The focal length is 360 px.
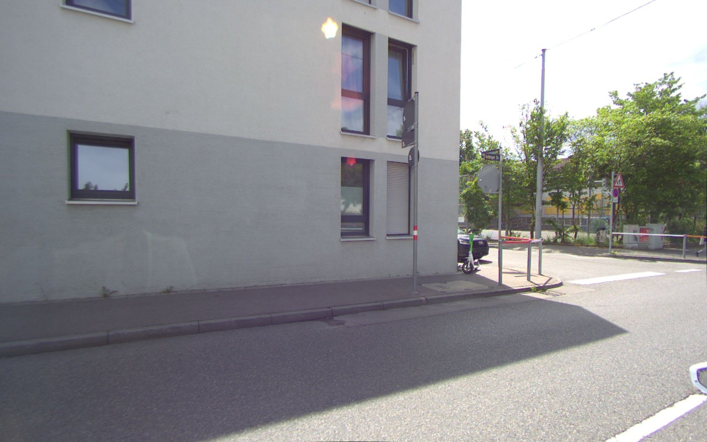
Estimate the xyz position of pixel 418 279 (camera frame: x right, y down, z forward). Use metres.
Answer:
(1.42, 1.23, 8.32)

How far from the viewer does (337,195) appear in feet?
27.6

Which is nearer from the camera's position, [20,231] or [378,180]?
[20,231]

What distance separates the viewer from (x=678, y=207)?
2872 cm

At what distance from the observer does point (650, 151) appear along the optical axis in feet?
81.9

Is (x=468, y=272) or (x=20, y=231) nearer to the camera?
(x=20, y=231)

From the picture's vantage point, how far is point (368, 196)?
8.55 metres

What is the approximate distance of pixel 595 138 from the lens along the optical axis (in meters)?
20.6

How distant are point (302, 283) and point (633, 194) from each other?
22779 millimetres

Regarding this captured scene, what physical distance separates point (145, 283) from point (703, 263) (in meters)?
19.0

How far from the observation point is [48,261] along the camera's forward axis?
5558 millimetres

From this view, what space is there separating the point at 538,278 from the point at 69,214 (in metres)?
9.96

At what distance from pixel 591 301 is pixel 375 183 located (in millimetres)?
5039

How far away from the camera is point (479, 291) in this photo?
771cm

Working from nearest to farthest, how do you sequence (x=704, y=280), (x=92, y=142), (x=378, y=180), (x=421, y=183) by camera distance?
(x=92, y=142)
(x=378, y=180)
(x=421, y=183)
(x=704, y=280)

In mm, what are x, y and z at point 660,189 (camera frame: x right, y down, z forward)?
(17630, -1910, 21009)

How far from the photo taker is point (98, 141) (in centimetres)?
627

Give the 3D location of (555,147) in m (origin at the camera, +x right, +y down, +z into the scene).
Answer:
(11.23, -4.12, 20.44)

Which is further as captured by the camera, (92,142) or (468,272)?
(468,272)

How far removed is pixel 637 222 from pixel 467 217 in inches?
427

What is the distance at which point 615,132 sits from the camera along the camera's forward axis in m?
19.8

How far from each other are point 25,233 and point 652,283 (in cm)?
1315

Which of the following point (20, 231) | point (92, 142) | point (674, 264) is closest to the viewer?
point (20, 231)
